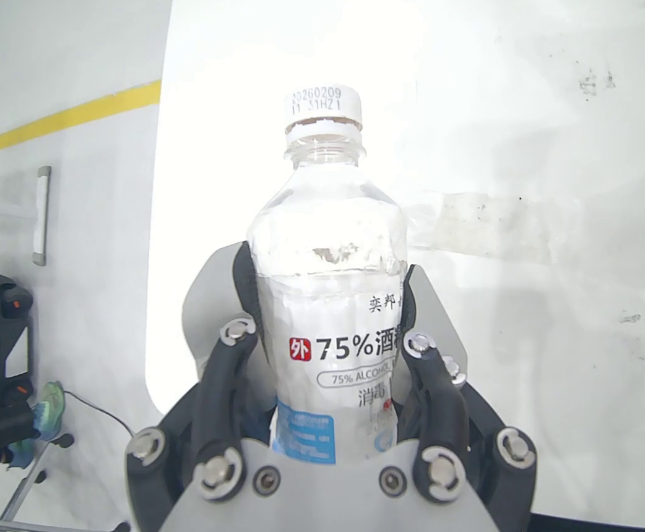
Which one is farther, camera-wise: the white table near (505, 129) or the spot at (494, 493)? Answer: the white table near (505, 129)
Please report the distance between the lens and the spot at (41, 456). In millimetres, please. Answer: approx. 1178 mm
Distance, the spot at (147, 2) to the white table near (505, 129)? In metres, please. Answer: approx. 1.669 m
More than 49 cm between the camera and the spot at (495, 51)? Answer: no
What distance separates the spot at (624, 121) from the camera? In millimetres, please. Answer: approx. 183 mm
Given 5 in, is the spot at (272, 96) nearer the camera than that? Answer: no
